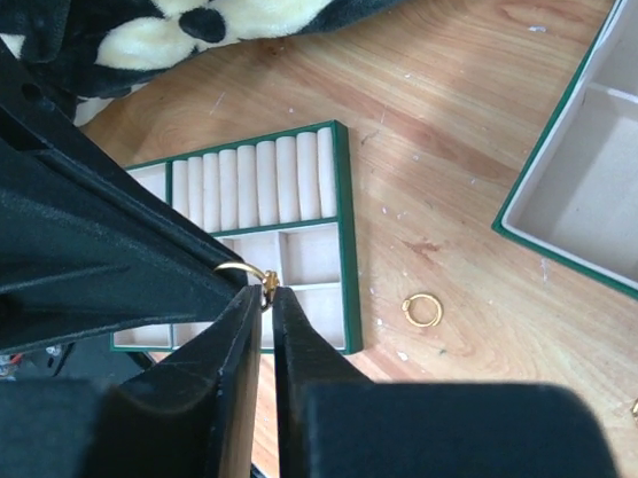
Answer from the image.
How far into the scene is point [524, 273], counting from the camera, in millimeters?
299 mm
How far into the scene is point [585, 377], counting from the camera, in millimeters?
283 mm
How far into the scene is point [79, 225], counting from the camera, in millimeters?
122 mm
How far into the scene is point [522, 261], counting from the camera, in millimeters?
300 mm
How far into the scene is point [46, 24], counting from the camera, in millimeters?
284 mm
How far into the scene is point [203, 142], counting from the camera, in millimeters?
406 mm
